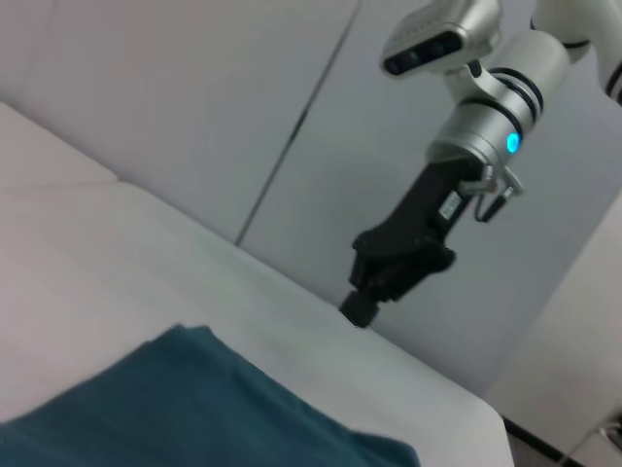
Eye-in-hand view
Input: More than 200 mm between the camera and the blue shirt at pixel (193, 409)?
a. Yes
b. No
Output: a
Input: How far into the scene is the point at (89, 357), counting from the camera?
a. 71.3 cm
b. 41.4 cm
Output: b
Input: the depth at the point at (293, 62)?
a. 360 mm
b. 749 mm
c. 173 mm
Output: b
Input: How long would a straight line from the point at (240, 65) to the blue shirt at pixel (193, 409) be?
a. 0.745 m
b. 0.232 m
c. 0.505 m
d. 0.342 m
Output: c
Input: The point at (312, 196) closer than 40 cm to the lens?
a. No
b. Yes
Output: a
